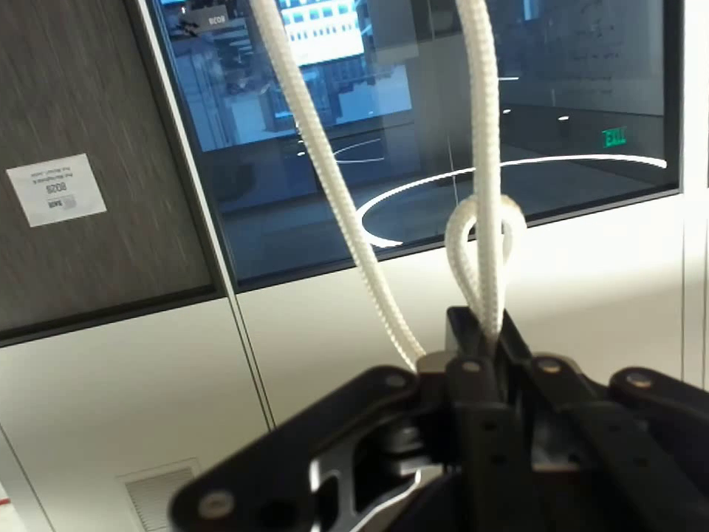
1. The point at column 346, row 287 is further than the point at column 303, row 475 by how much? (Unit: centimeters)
213 centimetres.
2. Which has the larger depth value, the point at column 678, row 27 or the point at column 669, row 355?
The point at column 669, row 355.
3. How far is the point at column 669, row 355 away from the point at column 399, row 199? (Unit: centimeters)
153 centimetres.
